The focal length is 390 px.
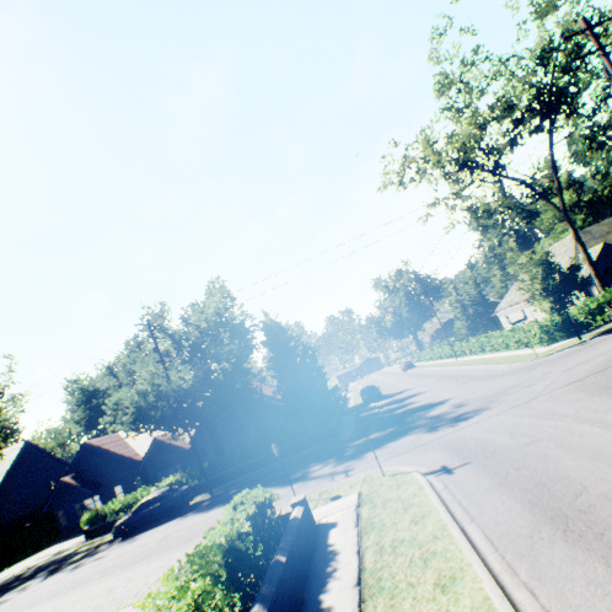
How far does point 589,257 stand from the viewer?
29.2 meters

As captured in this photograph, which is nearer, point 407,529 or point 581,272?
point 407,529

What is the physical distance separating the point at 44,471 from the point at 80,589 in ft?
126

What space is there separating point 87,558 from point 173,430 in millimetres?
9345

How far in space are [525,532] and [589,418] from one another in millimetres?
5618

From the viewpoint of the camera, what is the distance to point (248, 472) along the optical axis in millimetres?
26685

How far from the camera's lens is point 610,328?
22454 mm

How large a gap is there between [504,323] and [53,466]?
2410 inches

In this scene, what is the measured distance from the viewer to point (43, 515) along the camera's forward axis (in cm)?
4278

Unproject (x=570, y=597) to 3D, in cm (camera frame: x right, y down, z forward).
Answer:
(337, 373, 472)

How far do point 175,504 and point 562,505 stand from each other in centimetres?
2173

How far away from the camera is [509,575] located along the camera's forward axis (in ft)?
18.4

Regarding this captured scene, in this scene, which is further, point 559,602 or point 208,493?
point 208,493

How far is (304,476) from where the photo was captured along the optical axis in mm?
18467

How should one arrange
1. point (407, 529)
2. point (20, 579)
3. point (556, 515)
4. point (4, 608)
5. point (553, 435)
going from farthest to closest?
point (20, 579) → point (4, 608) → point (553, 435) → point (407, 529) → point (556, 515)

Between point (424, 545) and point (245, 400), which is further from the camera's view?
point (245, 400)

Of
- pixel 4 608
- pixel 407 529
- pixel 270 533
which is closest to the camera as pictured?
pixel 407 529

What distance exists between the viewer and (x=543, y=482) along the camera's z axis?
314 inches

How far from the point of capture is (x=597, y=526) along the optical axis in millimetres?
5851

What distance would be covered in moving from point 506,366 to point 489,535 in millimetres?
21001

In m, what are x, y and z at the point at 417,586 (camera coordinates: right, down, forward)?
(1.81, 4.58, 6.08)

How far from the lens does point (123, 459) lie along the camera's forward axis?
3803cm

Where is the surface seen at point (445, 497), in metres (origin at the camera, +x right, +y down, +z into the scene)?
(3.44, 4.74, 9.35)
